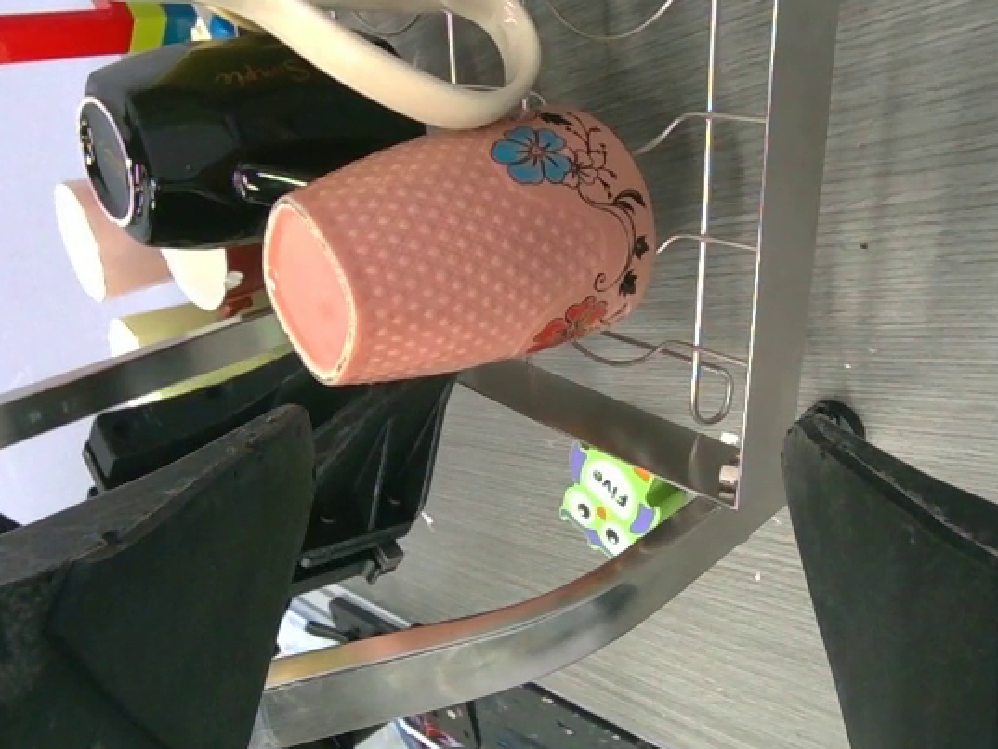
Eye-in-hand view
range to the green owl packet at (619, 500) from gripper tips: 22.8 cm.
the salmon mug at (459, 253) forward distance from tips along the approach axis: 7.8 cm.
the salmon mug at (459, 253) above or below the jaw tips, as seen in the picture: Above.
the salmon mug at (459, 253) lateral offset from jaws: 2.5 cm left.
